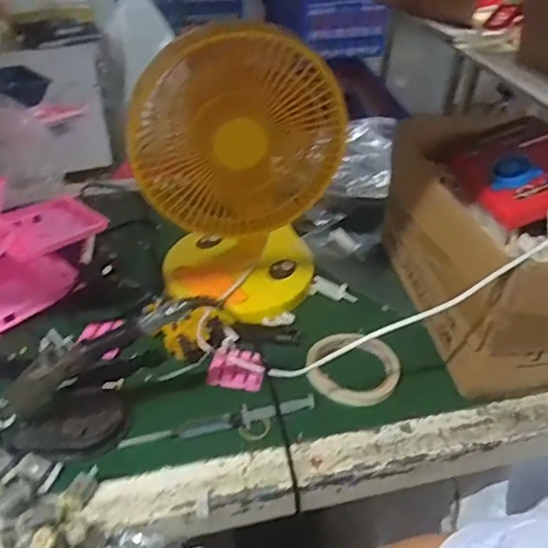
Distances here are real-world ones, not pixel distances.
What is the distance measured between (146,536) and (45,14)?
1517 mm

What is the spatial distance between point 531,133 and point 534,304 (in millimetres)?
284

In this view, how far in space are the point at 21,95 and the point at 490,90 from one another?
1.796m

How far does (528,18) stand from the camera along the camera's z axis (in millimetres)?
1389

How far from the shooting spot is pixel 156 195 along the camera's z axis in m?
0.579

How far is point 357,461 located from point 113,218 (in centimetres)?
51.2

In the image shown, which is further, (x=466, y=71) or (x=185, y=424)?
(x=466, y=71)

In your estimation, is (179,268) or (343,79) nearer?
(179,268)

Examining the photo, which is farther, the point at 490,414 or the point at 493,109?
the point at 493,109

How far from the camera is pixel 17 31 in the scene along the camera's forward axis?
1490 millimetres

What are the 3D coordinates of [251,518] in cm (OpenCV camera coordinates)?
(-2.1, 22.0, 50.3)

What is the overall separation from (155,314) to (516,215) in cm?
40.5

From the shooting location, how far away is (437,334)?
0.619 metres

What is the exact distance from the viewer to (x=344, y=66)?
83.41 inches

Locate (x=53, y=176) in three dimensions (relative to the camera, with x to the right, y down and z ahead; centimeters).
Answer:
(-35.9, -15.9, 91.2)

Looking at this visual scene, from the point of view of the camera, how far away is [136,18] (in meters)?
1.870

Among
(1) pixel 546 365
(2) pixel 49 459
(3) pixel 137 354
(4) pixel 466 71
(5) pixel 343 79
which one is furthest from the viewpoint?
(5) pixel 343 79

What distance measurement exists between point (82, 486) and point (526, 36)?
1.465 m

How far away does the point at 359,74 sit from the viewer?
214.1 cm

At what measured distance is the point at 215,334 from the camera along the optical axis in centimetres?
62.5

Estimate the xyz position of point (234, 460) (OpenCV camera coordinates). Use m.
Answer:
(-0.037, 0.172, 0.515)

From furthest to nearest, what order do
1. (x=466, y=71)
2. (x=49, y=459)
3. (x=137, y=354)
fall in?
(x=466, y=71)
(x=137, y=354)
(x=49, y=459)

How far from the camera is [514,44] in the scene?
148.8 centimetres
